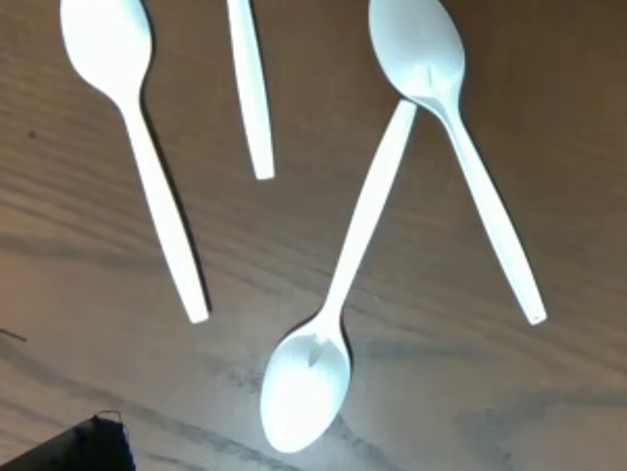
(1) Tell me how far it is between point (x=65, y=397) and point (x=126, y=399). Use cm. A rough figure will do.
Solution: 3 cm.
(2) Judging from the image, how far is point (x=140, y=463) from point (x=388, y=363), in cm? A rough figure will do.
Solution: 12 cm.
(3) Give an estimate of the distance between point (x=428, y=76) and point (x=492, y=440). Use cm. A rough figure will do.
Solution: 17 cm.
